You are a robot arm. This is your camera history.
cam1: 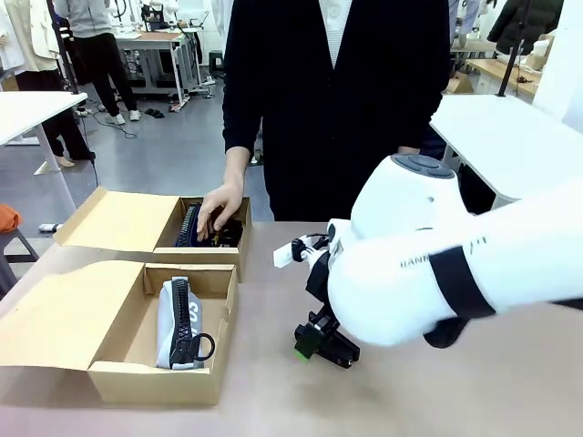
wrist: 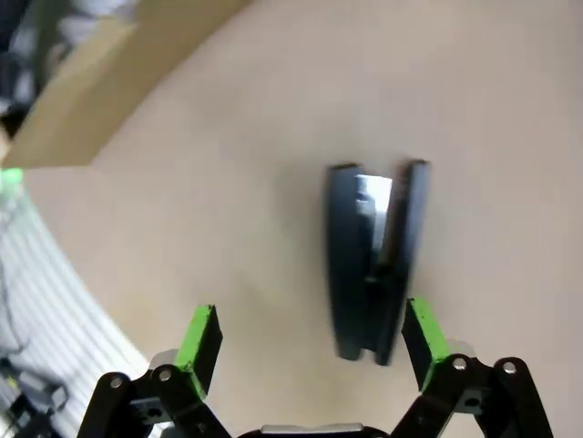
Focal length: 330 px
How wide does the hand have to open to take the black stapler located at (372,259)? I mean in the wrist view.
roughly 4.7 cm
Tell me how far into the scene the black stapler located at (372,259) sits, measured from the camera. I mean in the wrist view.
roughly 17.6 cm
